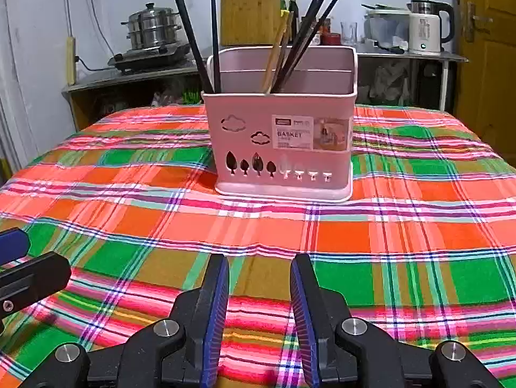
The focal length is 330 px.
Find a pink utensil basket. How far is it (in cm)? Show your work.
Pixel: (284, 145)
Endpoints: (208, 119), (351, 124)
Span in the image = √((351 - 208)² + (124 - 119)²) = 143 px
Physical span ≈ 13.5 cm
Depth = focal length · physical span / span in the image = 330 · 13.5 / 143 = 31.2 cm
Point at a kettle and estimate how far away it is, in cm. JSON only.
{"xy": [426, 36], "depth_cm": 112.2}
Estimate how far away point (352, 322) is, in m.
0.077
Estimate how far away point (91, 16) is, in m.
1.423
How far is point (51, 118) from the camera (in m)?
1.272
